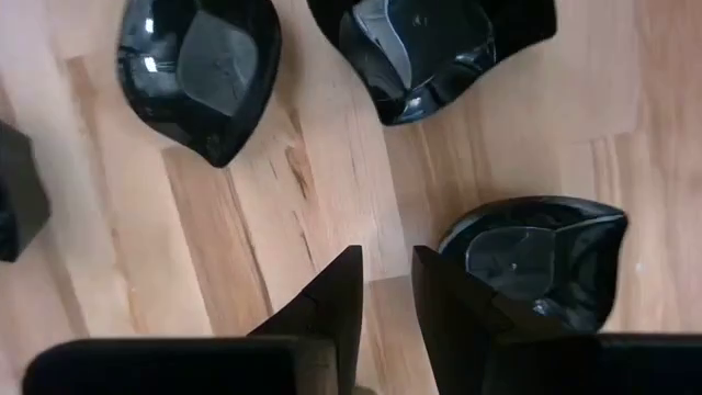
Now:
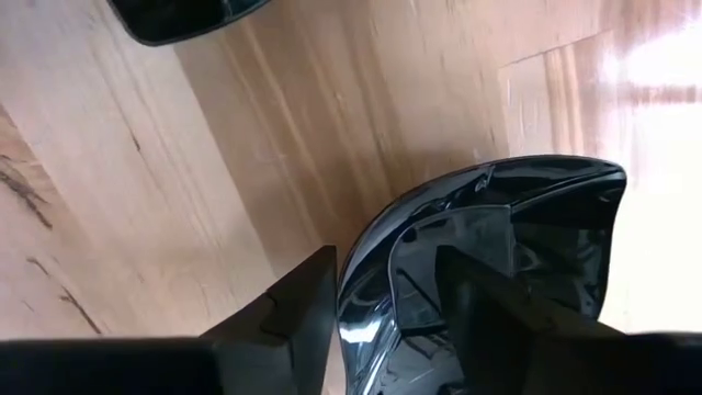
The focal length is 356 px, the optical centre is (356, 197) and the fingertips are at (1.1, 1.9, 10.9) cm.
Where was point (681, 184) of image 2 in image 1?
out of view
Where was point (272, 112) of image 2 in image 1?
[422, 159]
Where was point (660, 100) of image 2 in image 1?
[686, 181]
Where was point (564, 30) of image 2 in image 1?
[607, 127]
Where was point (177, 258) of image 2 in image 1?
[356, 224]
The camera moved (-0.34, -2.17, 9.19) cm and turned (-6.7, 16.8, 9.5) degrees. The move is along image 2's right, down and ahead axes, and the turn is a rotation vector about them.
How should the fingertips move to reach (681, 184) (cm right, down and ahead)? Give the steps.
In image 1: out of view, so can't triangulate
Depth by eye: about 14.3 cm
Right of the camera = (x - centre x) * depth / focal length = (681 - 356) * 14.3 / 356 = 13.1 cm
Down from the camera = (y - centre y) * depth / focal length = (184 - 197) * 14.3 / 356 = -0.5 cm
From the fingertips = (right, down, depth) - fingertips = (13.1, -0.5, 14.3) - (1.1, 1.9, 10.9) = (12.0, -2.4, 3.4) cm
Between the fingers? no
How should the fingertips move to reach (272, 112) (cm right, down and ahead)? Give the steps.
In image 1: (422, 159)
Lens distortion: small
With the camera's turn undone = (422, 159) rotated by (6.7, -16.8, -9.5) degrees = (307, 115)
Disparity in x = 307 - 272 = 35 px
Pixels from centre = 307 - 356 = -49 px
Depth = (focal length * move right - pixels from centre * move ahead) / disparity = (356 * (-0.34) - (-49) * 9.19) / 35 = (-121.04 - (-450.31)) / 35 = 329.27 / 35 = 9.4 cm
Right of the camera = (x - centre x) * depth / focal length = (272 - 356) * 9.4 / 356 = -2.2 cm
Down from the camera = (y - centre y) * depth / focal length = (112 - 197) * 9.4 / 356 = -2.2 cm
From the fingertips = (right, down, depth) - fingertips = (-2.2, -2.2, 9.4) - (1.1, 1.9, 10.9) = (-3.3, -4.1, -1.5) cm
Between the fingers? no
